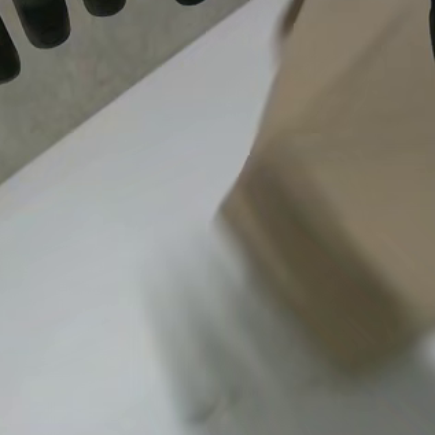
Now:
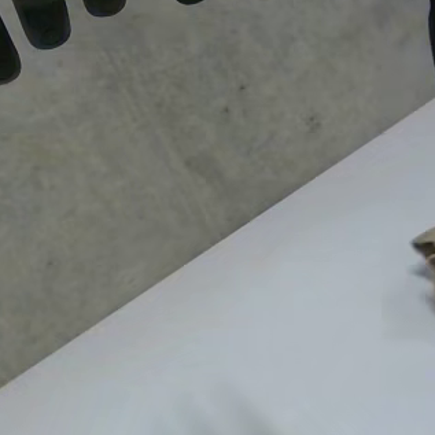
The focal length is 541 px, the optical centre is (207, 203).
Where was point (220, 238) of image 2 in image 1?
out of view
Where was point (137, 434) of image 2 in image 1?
[206, 140]
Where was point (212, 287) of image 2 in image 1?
[268, 23]
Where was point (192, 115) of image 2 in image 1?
out of view
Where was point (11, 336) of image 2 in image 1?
[82, 80]
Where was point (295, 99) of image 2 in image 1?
out of view
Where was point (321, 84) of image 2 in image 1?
out of view
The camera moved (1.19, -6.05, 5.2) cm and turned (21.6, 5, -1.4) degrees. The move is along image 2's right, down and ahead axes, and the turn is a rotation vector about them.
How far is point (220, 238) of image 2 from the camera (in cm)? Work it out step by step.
In image 1: out of view, so can't triangulate
Depth ≈ 75.5 cm
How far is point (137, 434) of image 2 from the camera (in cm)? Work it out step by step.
In image 1: (206, 140)
Lens distortion: small
Without the rotation = (206, 140) rotated by (-21.6, -5, 1.4) degrees = (156, 347)
Shift in y = 347 - 434 = -87 px
Pixels from centre = 347 - 203 = 144 px
Depth = (focal length × move down - pixels from centre × move ahead) / shift = (541 × (-6.05) - 144 × 5.2) / (-87) = (-3273.05 - 748.8) / (-87) = -4021.85 / (-87) = 46.2 cm
